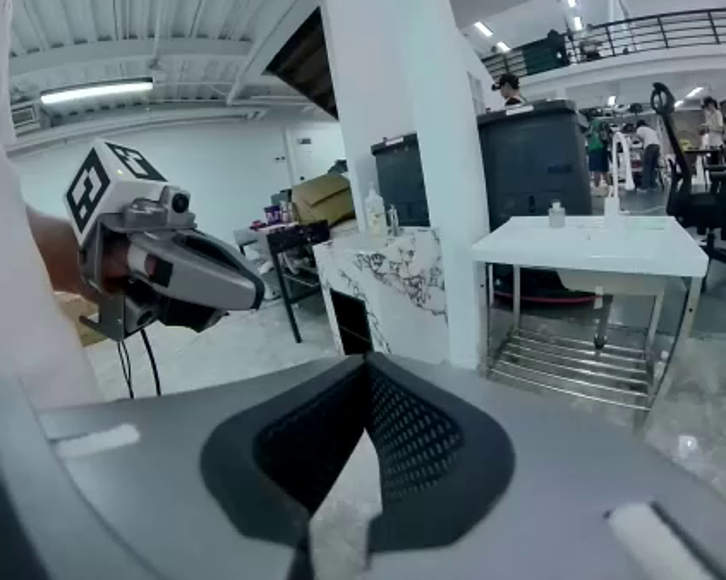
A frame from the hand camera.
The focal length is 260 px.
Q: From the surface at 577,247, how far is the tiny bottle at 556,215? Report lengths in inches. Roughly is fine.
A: Around 12in
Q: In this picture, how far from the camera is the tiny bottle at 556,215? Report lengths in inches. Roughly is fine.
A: Around 35in
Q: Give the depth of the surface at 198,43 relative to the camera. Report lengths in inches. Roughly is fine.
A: Around 63in
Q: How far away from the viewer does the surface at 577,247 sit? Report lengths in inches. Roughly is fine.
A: Around 26in
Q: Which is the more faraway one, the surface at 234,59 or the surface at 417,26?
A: The surface at 234,59
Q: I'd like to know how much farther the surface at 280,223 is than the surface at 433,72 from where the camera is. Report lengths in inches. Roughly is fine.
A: Around 59in
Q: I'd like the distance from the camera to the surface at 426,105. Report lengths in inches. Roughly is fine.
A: Around 39in
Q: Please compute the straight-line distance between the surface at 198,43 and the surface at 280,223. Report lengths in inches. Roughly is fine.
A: Around 83in
